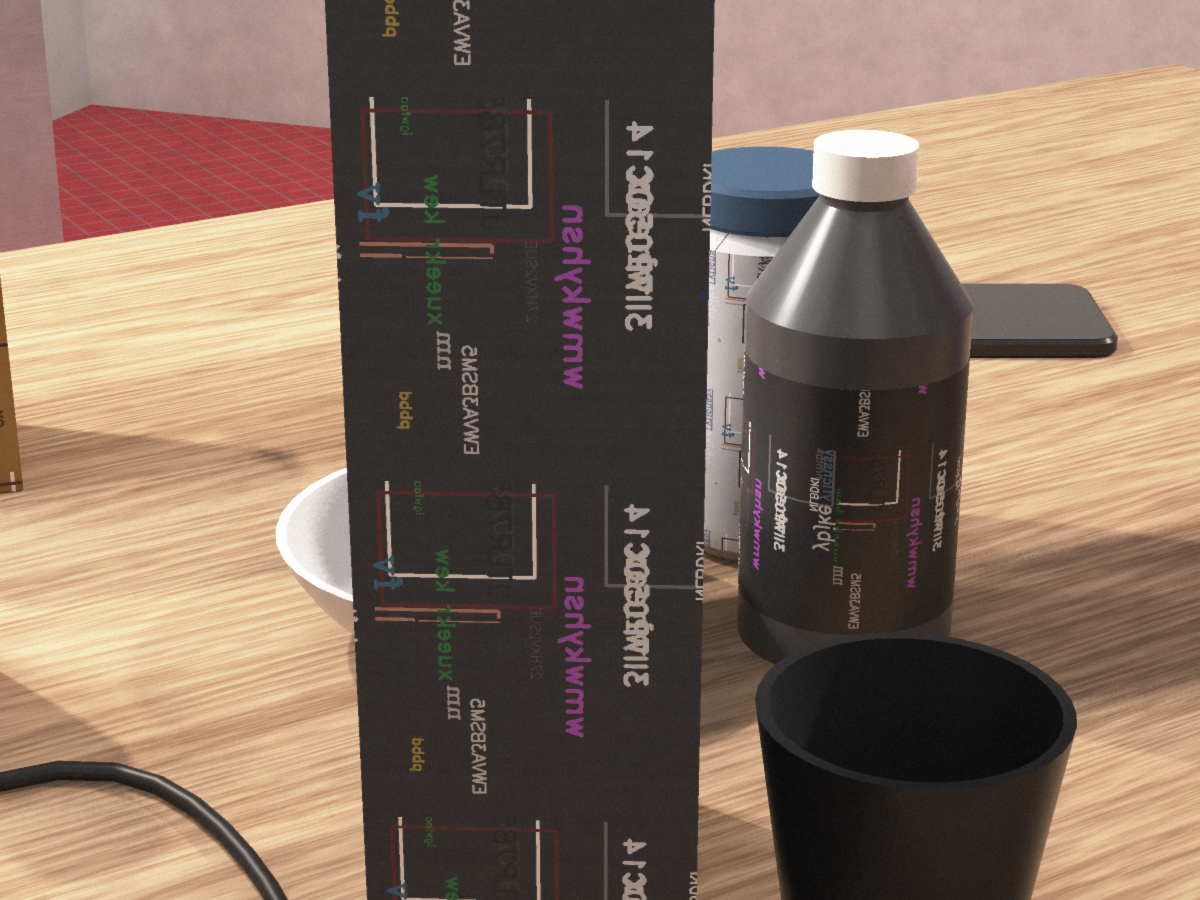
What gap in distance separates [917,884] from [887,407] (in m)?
0.188

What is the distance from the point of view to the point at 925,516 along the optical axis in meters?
0.663

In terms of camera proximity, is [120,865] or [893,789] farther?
[120,865]

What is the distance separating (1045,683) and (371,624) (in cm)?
20.0

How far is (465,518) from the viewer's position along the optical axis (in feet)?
1.213

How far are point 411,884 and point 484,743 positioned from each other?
1.26 inches

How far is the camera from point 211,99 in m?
4.932

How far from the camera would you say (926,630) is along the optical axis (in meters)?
0.680

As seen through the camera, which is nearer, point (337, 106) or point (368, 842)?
point (337, 106)

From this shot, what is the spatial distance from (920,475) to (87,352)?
419mm

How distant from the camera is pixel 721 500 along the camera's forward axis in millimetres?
740

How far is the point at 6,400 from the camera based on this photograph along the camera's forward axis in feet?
2.595

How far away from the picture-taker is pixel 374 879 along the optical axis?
0.398m

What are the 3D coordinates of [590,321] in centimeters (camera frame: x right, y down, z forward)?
(-0.2, -2.0, 35.6)

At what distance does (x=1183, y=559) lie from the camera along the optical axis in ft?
2.475

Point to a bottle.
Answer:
(852, 413)

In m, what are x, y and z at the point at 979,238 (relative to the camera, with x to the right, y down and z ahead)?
(0.183, -0.102, 1.084)

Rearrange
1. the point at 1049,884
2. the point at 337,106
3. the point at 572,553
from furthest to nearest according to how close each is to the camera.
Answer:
the point at 1049,884 > the point at 572,553 > the point at 337,106
